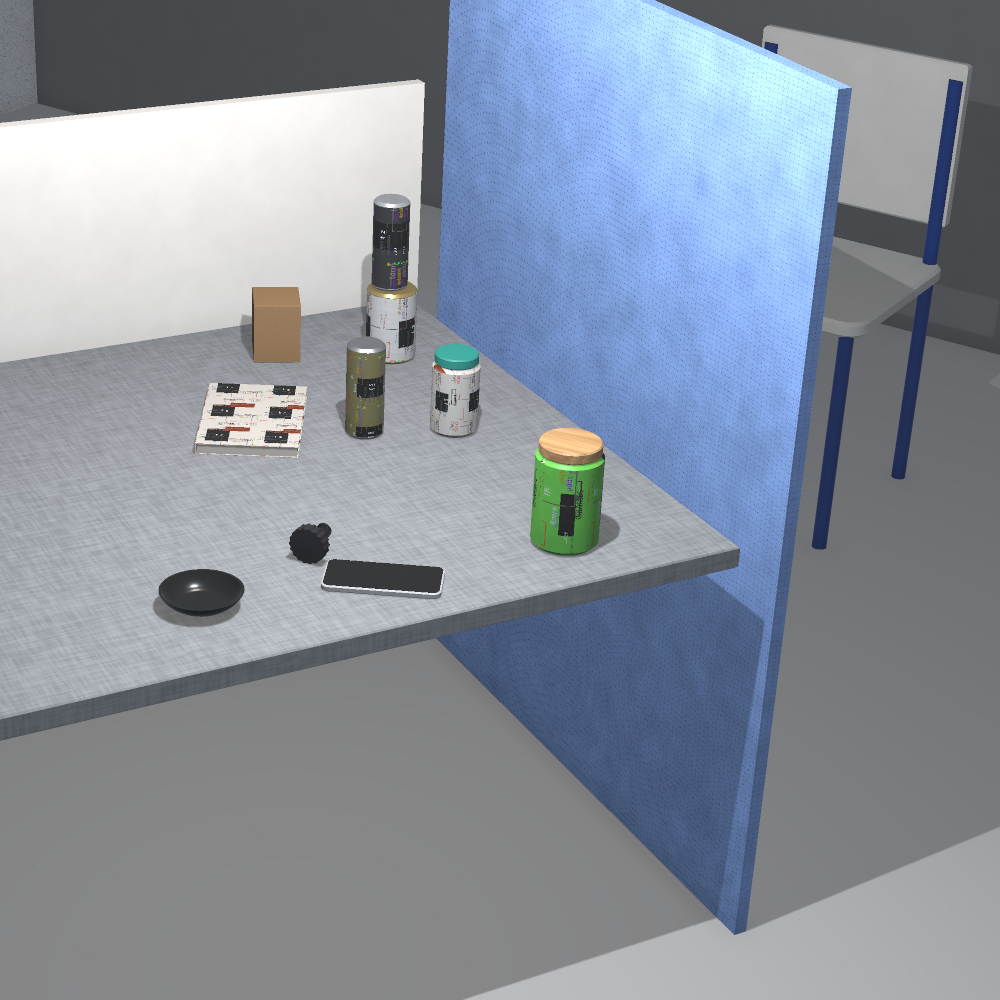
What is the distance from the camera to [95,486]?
111.78 inches

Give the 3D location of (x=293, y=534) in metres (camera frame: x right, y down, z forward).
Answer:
(-0.251, 0.042, 2.671)

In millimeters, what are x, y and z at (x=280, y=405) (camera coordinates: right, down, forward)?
(-306, -132, 3055)

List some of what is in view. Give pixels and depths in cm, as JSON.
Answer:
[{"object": "can", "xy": [365, 387], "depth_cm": 296.8}, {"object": "bowl", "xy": [201, 592], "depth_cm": 259.7}]

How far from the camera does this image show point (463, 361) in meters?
2.974

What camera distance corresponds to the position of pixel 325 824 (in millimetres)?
3266

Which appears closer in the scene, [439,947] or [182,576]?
[182,576]

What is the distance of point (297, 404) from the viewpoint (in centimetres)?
306.1

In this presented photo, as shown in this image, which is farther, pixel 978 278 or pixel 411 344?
pixel 978 278

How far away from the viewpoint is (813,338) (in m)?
2.678

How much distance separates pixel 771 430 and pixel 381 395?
0.550m

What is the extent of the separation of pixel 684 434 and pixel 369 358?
0.436 meters

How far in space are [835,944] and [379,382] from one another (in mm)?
1010

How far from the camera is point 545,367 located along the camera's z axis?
3260mm

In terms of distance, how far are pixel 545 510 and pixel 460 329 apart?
2.717ft

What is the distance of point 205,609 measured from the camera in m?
2.525

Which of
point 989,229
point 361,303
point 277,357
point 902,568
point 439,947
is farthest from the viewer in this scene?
point 989,229

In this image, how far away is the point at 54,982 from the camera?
114.75 inches
